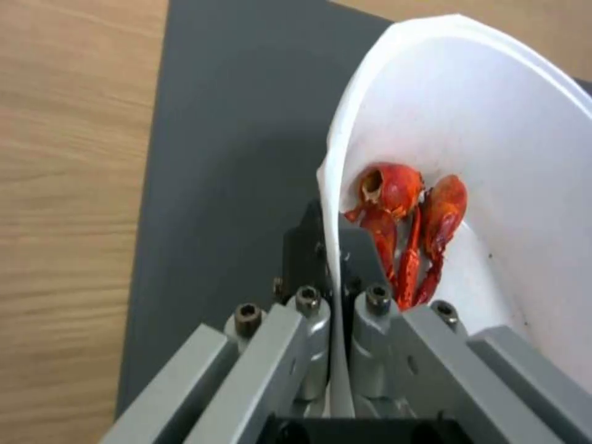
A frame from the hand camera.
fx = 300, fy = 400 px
Is it the spot at (512,173) or the spot at (53,371) that's farther from the camera?
the spot at (512,173)
Is it the spot at (96,294) or the spot at (369,214) that's farther from the camera?
the spot at (369,214)
Is it the spot at (168,277) or the spot at (241,139) that's farther from the camera?
the spot at (241,139)
Need depth of the spot at (117,320) from the camera. A rough figure will do.
16 cm
What is the true 3D distance from the spot at (369,214) to the spot at (241,139)? A rough figure will do.
10 cm
